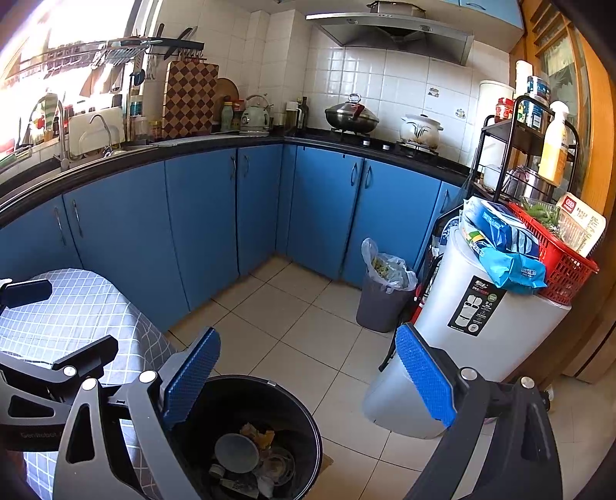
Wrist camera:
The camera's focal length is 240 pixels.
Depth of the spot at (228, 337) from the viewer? ~99.1 centimeters
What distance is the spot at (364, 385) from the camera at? ~86.5 centimeters
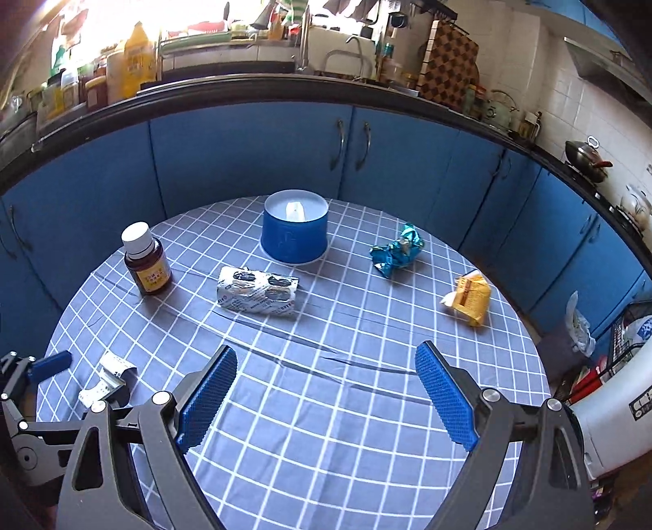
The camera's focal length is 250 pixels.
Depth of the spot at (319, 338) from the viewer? ~21.7 centimeters
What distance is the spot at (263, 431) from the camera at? ~15.5 centimeters
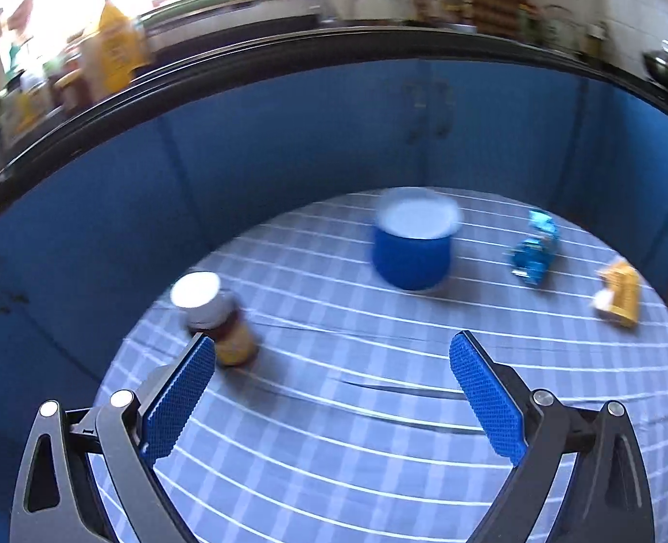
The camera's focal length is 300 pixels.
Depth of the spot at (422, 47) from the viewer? ~34.1 centimeters
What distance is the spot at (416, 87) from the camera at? ~38.3 centimeters
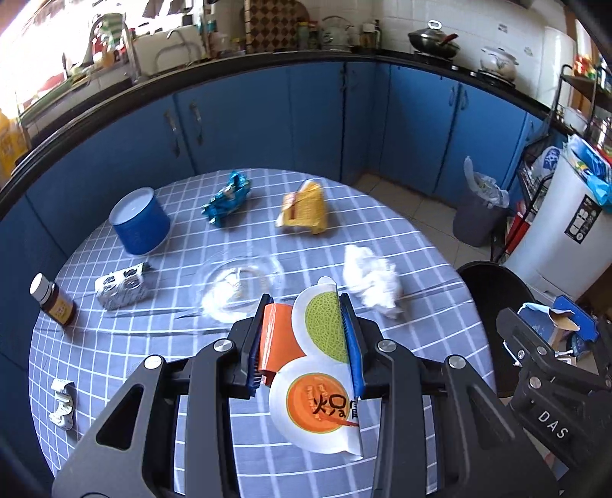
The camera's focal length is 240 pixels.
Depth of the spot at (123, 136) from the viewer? ~32.4 centimeters
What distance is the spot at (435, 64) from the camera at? ~89.7 centimeters
